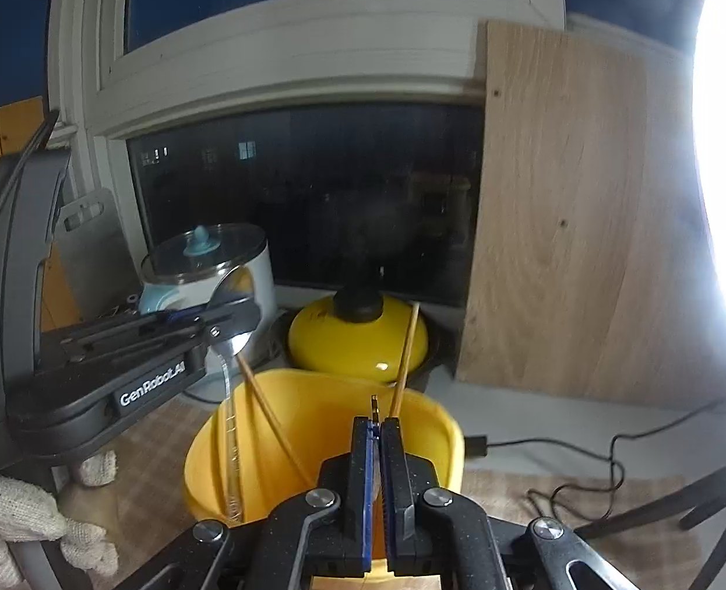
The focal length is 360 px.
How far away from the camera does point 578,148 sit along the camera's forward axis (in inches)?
11.35

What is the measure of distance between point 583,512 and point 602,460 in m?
0.075

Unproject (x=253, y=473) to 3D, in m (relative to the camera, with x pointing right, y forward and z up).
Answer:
(-0.075, 0.213, -0.118)

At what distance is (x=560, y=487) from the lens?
27.3cm

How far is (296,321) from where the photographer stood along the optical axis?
383mm

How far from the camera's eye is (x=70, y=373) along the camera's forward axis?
87mm

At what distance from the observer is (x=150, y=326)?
0.169 m

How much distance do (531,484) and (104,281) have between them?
2.433 feet

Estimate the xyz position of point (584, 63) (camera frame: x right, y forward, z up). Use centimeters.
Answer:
(21.6, 25.1, 23.9)

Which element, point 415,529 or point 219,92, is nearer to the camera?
point 415,529

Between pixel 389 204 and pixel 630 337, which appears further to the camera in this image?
pixel 389 204

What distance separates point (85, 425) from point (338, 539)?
0.084 metres

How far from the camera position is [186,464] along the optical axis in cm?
16.1

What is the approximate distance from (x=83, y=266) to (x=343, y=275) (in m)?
0.477

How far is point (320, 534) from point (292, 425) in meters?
0.178

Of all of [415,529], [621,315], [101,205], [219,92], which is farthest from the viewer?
[101,205]

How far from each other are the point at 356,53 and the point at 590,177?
0.916 ft

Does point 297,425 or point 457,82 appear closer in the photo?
point 297,425

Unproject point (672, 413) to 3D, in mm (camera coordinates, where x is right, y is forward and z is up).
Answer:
(432, 339, -149)

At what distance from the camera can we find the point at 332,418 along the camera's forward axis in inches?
9.13

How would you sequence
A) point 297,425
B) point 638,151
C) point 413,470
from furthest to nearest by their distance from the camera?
point 638,151
point 297,425
point 413,470

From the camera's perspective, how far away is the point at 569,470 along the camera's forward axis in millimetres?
292

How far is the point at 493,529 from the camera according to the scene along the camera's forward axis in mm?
58
